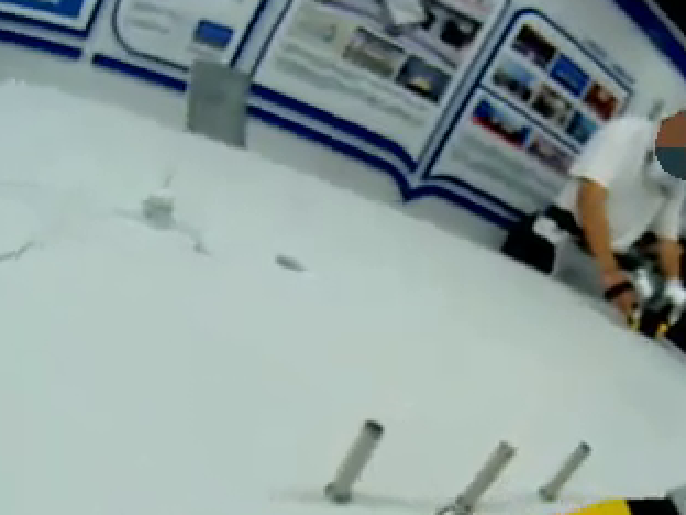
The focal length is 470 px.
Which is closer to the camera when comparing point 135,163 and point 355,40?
point 135,163

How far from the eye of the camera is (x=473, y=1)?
203.3 centimetres

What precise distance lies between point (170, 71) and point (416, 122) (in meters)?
1.234

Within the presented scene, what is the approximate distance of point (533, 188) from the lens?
2561 mm

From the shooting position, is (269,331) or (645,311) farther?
(645,311)

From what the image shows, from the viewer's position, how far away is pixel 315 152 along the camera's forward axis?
224.8 centimetres

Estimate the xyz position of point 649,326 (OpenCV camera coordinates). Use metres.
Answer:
(1.021, 0.215, 1.307)

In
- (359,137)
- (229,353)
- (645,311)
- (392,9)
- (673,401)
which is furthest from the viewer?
(359,137)

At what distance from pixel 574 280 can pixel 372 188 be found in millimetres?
1204

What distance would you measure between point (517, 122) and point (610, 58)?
75.6 cm

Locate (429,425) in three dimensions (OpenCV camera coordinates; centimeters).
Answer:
(7.0, 14.0, 36.6)

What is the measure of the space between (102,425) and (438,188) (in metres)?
2.360

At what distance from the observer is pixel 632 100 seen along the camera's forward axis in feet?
7.927

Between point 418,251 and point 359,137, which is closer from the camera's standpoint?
point 418,251

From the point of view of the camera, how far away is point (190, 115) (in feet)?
4.301

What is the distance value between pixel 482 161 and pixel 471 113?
11.26 inches

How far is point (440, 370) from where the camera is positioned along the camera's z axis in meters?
0.470

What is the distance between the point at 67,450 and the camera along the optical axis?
203mm

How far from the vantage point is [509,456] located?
0.265 metres

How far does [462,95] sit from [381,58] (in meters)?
0.473

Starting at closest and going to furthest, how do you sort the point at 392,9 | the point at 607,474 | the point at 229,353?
the point at 229,353 → the point at 607,474 → the point at 392,9

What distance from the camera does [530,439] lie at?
0.403 m

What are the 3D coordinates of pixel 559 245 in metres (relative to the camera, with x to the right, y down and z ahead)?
(0.728, -0.053, 1.462)
